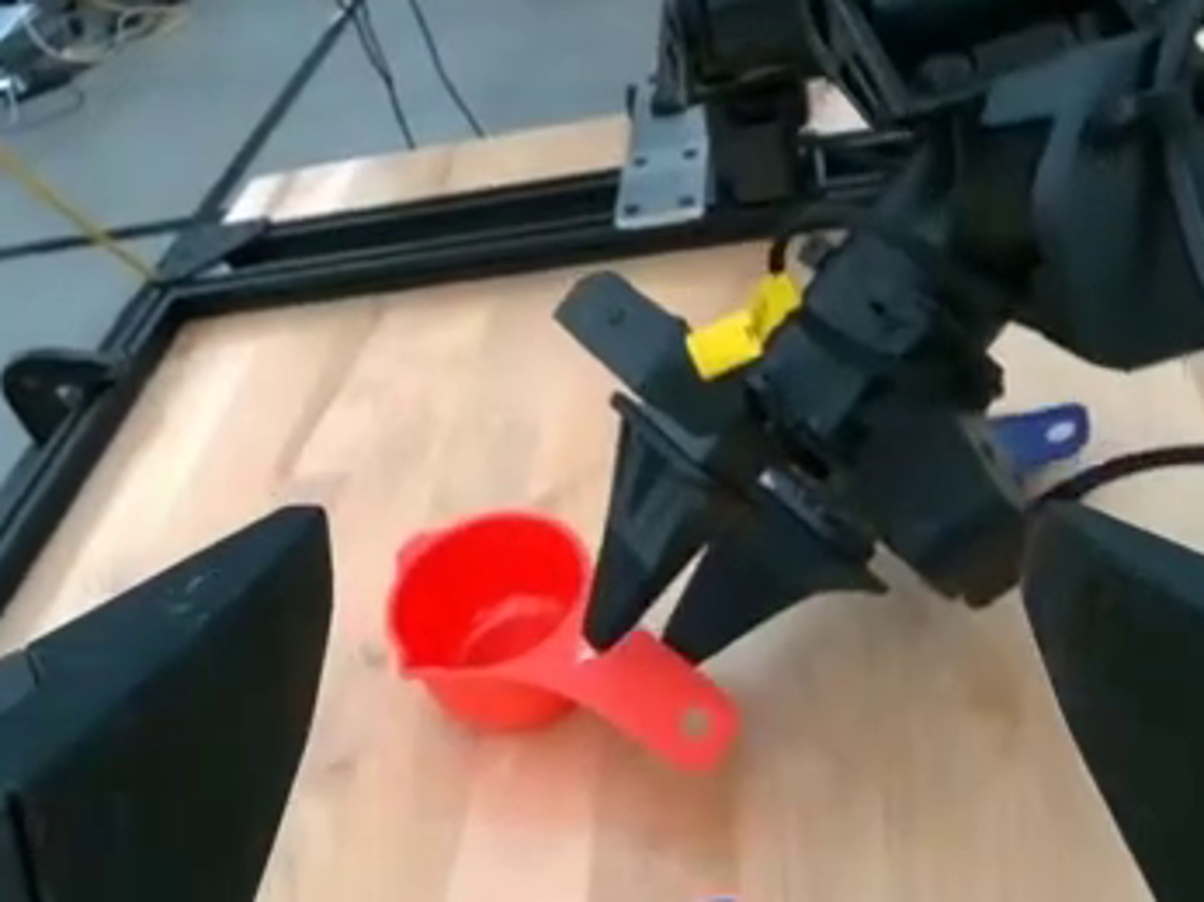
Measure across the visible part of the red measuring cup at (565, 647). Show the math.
Real size ≈ 6.1 cm
Edges: (552, 721), (584, 550)
Apparent size = sqrt((584 - 552)^2 + (721 - 550)^2) = 174 px
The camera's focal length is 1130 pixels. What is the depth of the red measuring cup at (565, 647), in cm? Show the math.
Depth = focal length * real size / apparent size = 1130 * 6.1 / 174 = 39.6 cm
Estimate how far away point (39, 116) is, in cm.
378.1
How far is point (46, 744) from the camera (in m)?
0.063
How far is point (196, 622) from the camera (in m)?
0.080
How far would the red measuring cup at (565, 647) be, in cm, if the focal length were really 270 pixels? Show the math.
Depth = focal length * real size / apparent size = 270 * 6.1 / 174 = 9.5 cm
